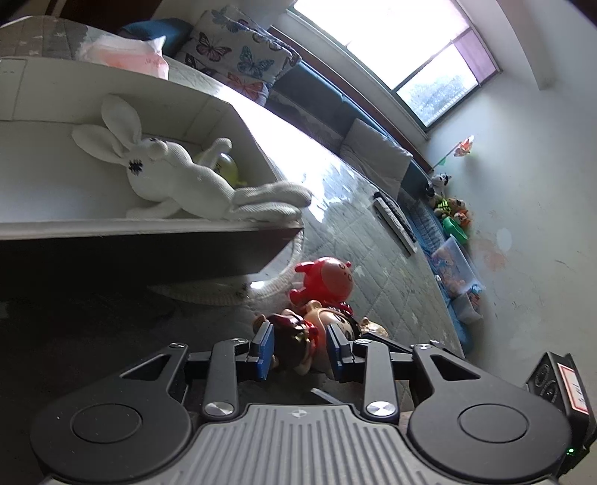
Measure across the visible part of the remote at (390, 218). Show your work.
Physical span ≈ 16.2 cm
Endpoints: (375, 198), (416, 252)
Span in the image = √((416 - 375)² + (252 - 198)²) = 68 px
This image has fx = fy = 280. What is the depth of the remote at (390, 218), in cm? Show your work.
Depth = focal length × physical span / span in the image = 280 × 16.2 / 68 = 66.7 cm
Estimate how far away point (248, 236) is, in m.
0.177
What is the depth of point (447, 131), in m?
2.498
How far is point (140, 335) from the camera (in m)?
0.153
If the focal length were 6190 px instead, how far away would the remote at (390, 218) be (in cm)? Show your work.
Depth = focal length × physical span / span in the image = 6190 × 16.2 / 68 = 1474.7 cm
